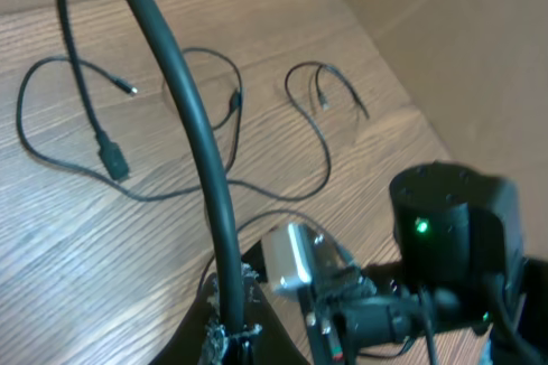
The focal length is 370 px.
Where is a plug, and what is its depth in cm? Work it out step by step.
Position in the image: (109, 152)
Opposite edges: (100, 133), (123, 179)
Size in the image = sqrt((123 - 100)^2 + (179 - 133)^2) = 51 px
Actual size: about 6.4 cm
Distance = focal length * actual size / size in the image = 370 * 6.4 / 51 = 46.4 cm
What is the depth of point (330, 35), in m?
0.756
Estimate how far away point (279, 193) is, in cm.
54.5
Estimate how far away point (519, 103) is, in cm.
67.8
